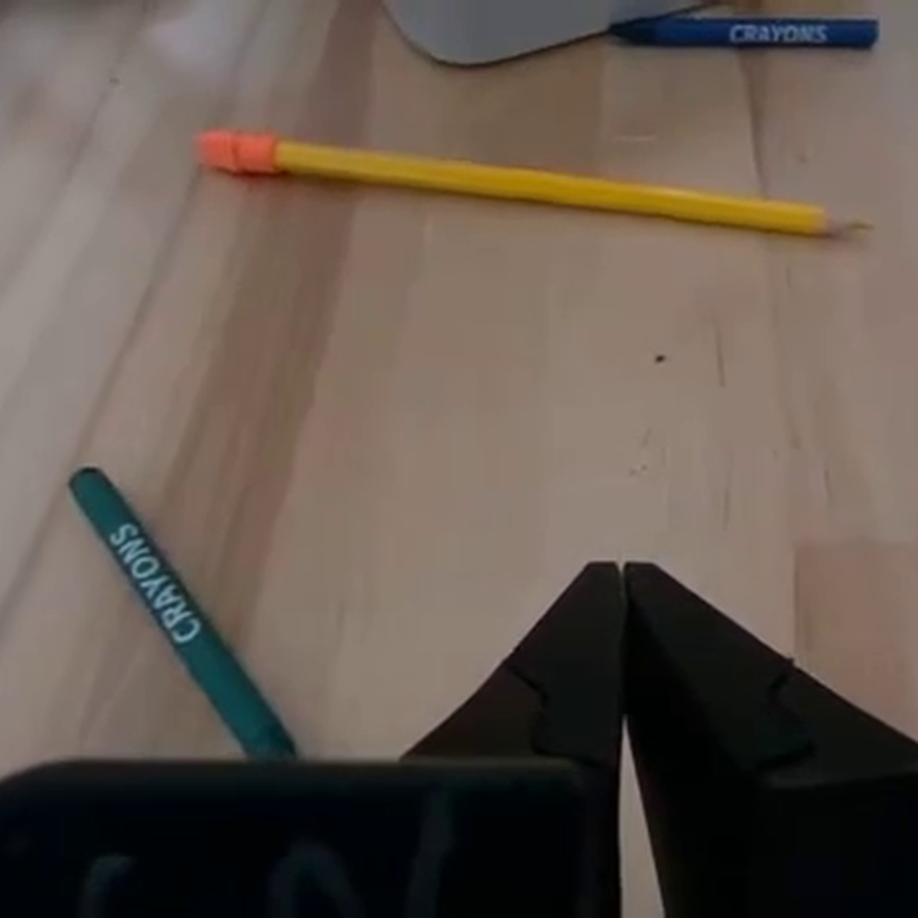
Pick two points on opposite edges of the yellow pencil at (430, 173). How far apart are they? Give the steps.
Physical span: about 17.9 cm
Endpoints: (196, 148), (830, 216)
Span in pixels = sqrt((830 - 196)^2 + (216 - 148)^2) = 638 px
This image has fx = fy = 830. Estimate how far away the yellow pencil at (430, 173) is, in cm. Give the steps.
Distance = focal length * physical span / span in pixels = 830 * 17.9 / 638 = 23.3 cm
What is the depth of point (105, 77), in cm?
26.4
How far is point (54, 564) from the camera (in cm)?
17.3
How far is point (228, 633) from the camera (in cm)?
16.5
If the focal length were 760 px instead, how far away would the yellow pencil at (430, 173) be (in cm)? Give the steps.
Distance = focal length * physical span / span in pixels = 760 * 17.9 / 638 = 21.3 cm
